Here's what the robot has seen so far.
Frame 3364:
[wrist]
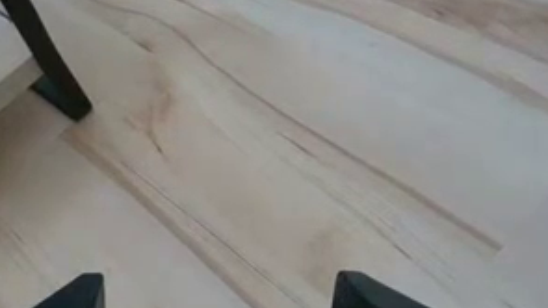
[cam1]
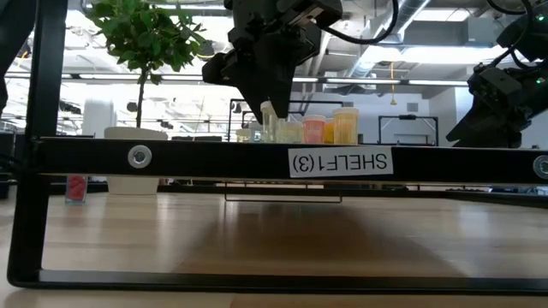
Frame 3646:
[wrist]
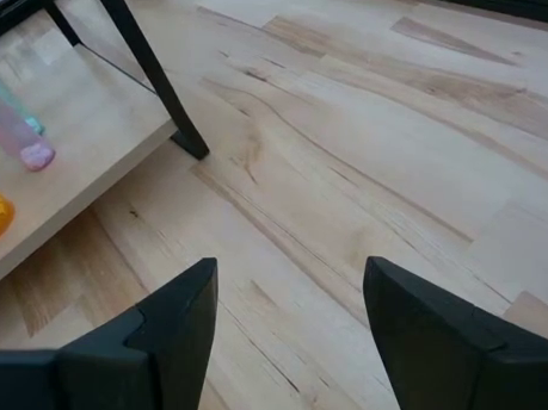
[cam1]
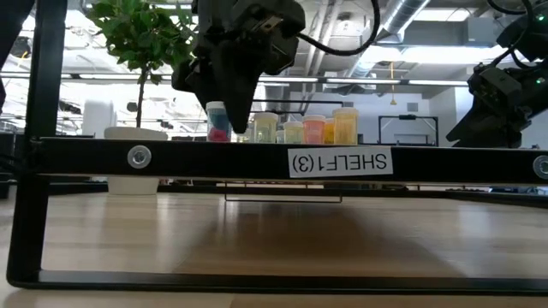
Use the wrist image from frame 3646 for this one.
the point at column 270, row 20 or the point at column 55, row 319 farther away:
the point at column 270, row 20
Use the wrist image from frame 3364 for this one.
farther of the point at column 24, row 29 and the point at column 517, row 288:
the point at column 24, row 29
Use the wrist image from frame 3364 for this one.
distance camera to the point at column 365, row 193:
23.7 cm
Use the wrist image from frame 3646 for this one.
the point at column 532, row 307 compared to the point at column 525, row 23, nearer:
the point at column 532, row 307
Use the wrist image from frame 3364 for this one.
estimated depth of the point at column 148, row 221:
24.3 cm
